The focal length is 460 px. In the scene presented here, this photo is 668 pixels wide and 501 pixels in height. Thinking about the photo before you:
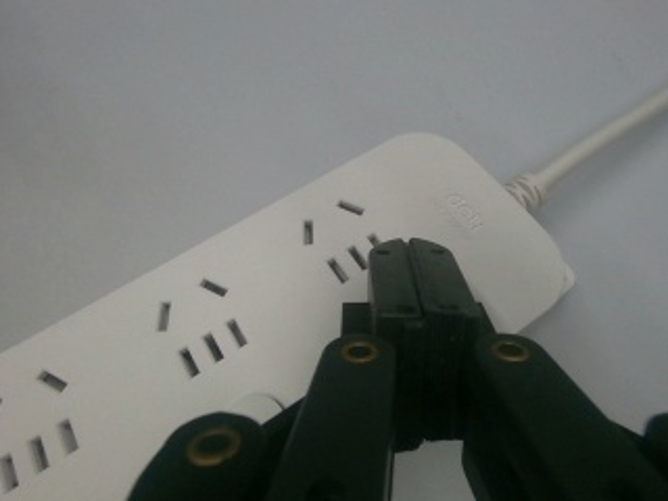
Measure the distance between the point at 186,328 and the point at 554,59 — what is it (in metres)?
0.182

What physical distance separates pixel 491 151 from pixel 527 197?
40mm

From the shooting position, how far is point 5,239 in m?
0.168

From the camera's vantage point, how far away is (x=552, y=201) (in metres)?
0.158

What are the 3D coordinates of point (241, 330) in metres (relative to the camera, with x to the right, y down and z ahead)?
(-0.023, 0.020, 0.112)

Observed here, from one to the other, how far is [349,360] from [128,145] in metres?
0.154

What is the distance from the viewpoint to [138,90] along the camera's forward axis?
0.198m

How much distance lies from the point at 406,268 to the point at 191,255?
0.064 metres

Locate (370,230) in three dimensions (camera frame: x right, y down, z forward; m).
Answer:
(0.010, -0.005, 0.122)

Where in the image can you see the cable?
[643,111]

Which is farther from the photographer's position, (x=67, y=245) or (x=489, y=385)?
(x=67, y=245)

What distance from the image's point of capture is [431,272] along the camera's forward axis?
0.084 m

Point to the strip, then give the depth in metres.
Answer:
(153, 345), 0.113 metres

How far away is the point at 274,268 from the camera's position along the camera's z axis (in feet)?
0.393

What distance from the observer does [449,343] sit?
0.243ft

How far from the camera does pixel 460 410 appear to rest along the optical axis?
7.6cm

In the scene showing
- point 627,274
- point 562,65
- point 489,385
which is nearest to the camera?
point 489,385

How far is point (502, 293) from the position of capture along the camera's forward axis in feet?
0.363

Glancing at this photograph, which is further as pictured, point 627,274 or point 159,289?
point 627,274
